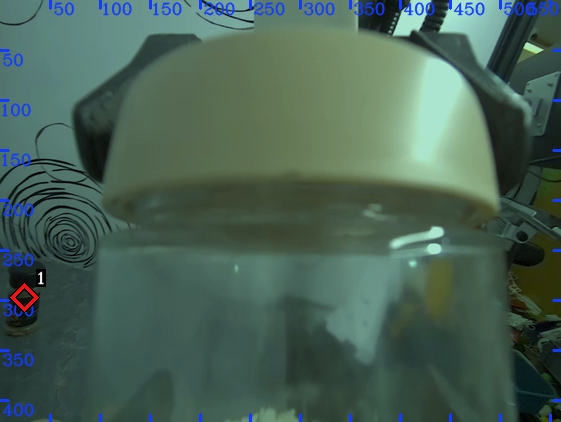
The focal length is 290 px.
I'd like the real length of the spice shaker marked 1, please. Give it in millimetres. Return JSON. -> {"estimate_mm": 114}
